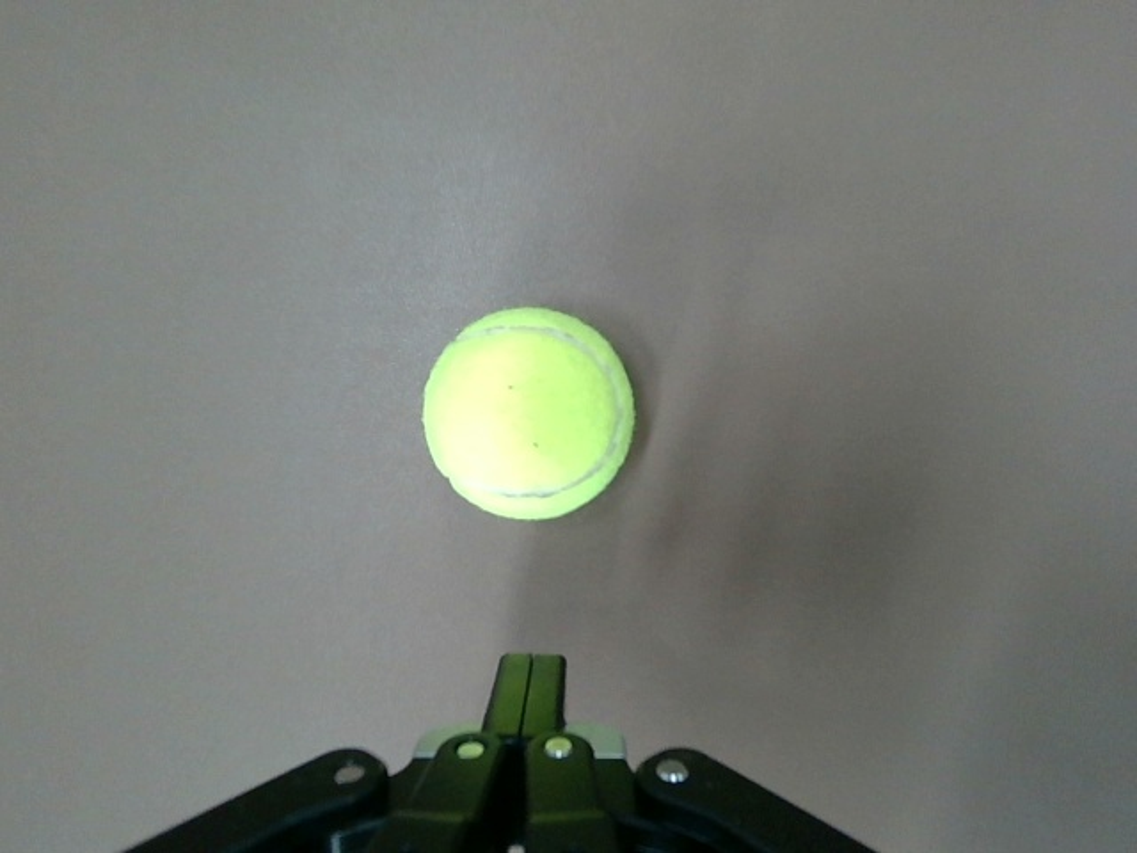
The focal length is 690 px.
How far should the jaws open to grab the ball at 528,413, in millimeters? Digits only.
68

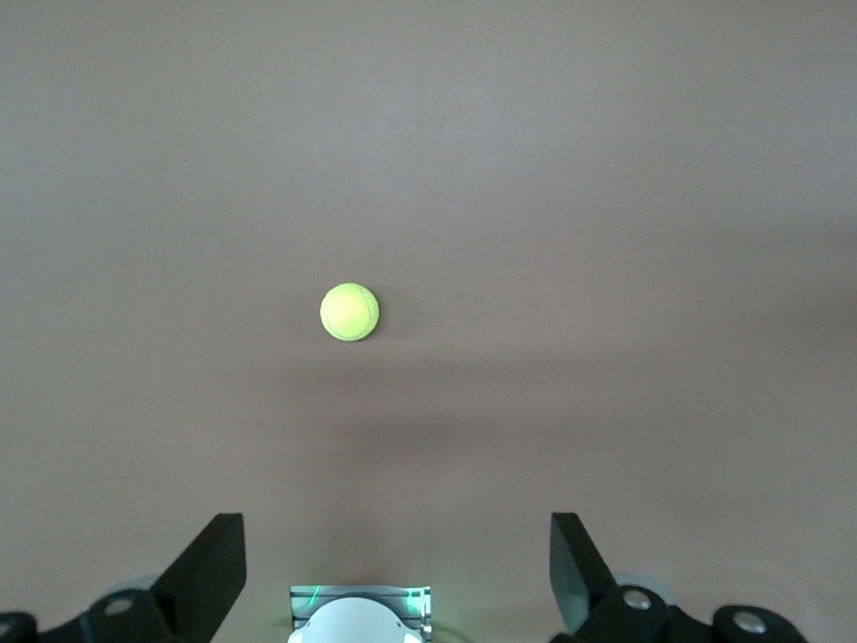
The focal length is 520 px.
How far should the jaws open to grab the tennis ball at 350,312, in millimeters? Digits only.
68

